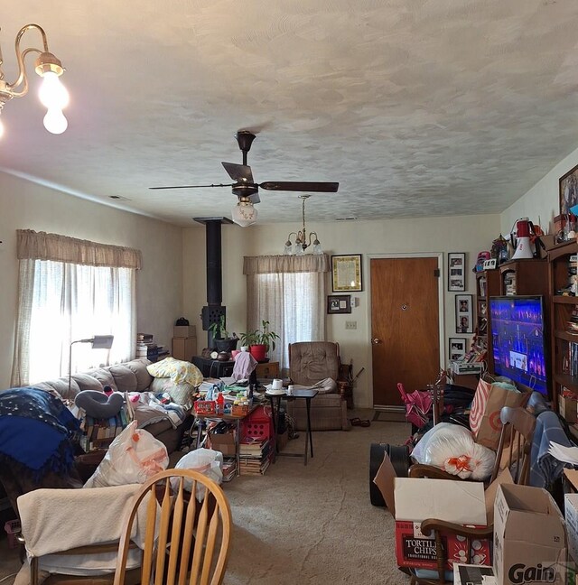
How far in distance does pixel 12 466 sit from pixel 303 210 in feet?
13.5

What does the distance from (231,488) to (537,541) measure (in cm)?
273

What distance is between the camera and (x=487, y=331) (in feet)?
16.2

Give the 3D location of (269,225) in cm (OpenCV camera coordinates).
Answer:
(-27, -95, 686)

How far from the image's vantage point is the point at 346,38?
76.1 inches

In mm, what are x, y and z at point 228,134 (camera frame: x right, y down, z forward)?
(-374, -986, 3039)

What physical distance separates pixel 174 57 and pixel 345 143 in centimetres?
148

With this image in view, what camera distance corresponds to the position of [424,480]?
2.19 metres

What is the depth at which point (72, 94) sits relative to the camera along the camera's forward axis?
95.9 inches

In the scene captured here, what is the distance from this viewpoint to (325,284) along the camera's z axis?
6.58m

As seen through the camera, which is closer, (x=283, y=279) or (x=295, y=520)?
(x=295, y=520)

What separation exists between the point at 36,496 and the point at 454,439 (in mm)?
2098

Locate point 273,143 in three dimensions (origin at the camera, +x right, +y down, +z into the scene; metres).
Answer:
(-0.10, -0.99, 3.24)

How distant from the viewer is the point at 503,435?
2.52 meters

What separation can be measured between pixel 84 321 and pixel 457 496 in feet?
13.1

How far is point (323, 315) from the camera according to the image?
6.55m

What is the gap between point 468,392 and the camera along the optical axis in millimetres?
4473

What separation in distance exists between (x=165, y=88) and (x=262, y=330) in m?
4.63

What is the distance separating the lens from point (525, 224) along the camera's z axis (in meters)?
4.12

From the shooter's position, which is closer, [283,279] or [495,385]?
[495,385]

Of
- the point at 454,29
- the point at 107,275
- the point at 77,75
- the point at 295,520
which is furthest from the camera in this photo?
the point at 107,275

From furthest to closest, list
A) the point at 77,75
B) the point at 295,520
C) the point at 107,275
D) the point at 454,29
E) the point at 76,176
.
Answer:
the point at 107,275, the point at 76,176, the point at 295,520, the point at 77,75, the point at 454,29

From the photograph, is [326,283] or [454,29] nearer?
[454,29]
